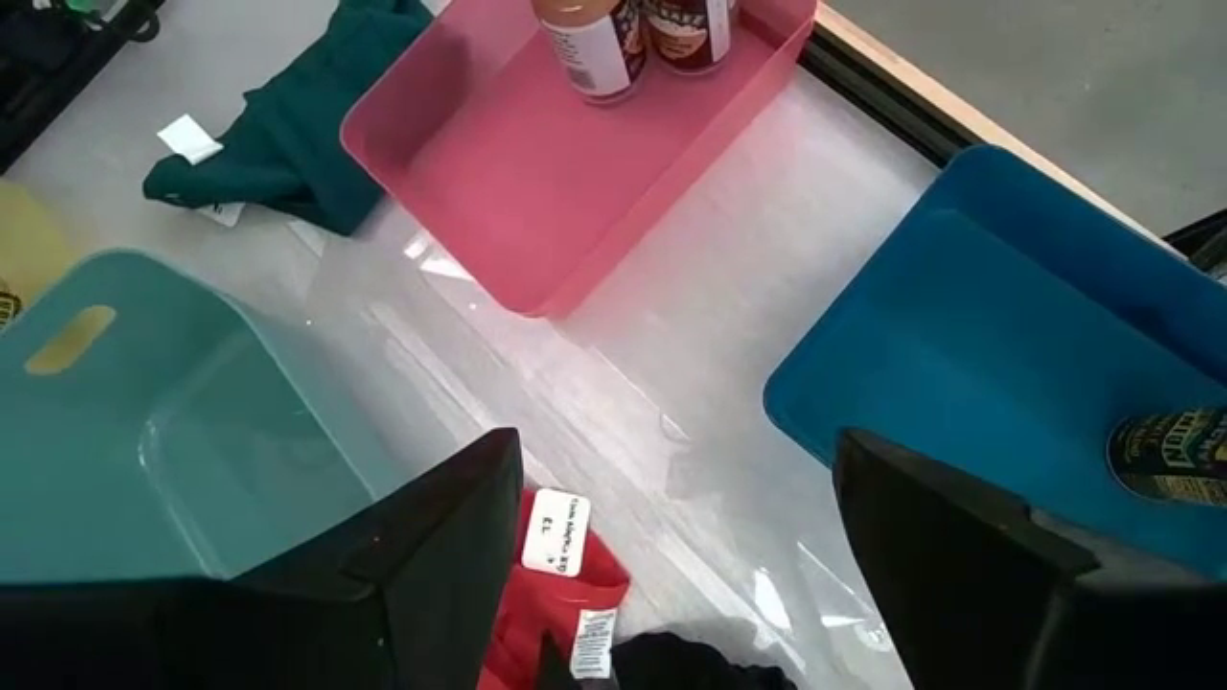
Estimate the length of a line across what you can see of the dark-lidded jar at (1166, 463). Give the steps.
Real span: about 4.4 cm
Opposite edges: (1166, 414), (1166, 501)
Apparent span = 501 - 414 = 87 px
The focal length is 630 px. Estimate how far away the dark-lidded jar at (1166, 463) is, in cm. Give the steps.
Depth = focal length * real span / apparent span = 630 * 4.4 / 87 = 31.9 cm
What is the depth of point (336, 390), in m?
0.436
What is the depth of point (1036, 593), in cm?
6.1
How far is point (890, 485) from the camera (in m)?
0.087
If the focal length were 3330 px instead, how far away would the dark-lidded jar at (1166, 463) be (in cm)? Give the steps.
Depth = focal length * real span / apparent span = 3330 * 4.4 / 87 = 168.4 cm
